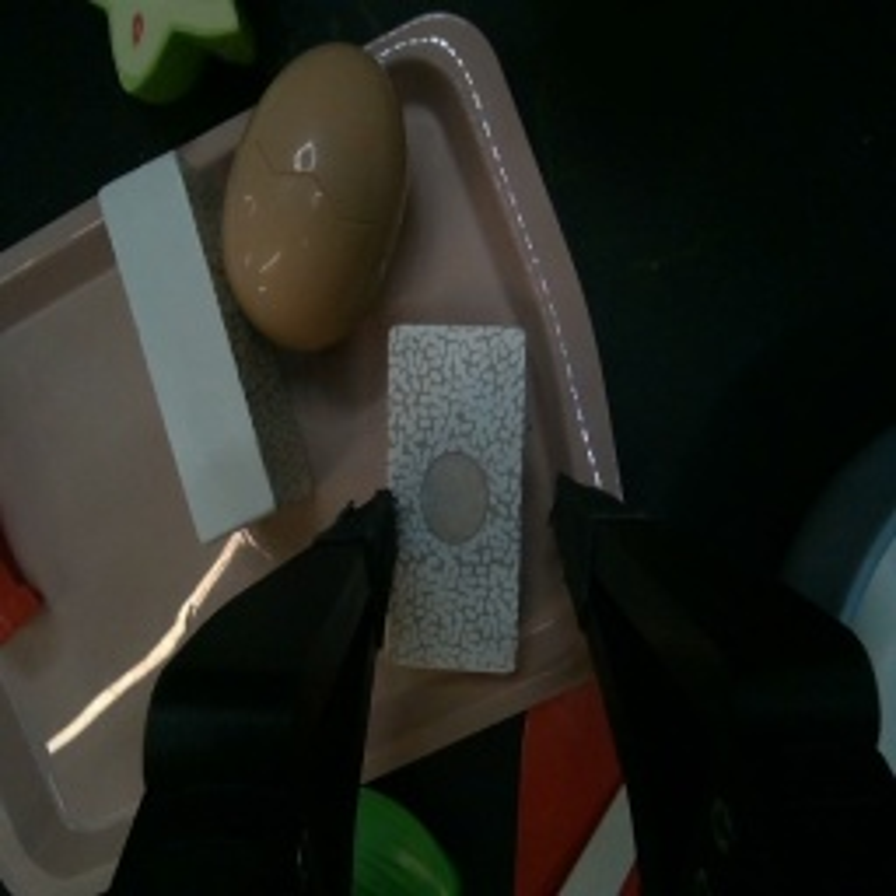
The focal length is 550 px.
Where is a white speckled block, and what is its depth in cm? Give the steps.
Location: (456, 393)
Opposite edges: (397, 498), (519, 498)
Size in the image = 519 - 397 = 122 px
True size: about 3.1 cm
Distance = focal length * true size / size in the image = 550 * 3.1 / 122 = 14.0 cm
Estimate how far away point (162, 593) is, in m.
0.166
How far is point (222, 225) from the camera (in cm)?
12.0
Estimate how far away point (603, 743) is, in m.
0.156
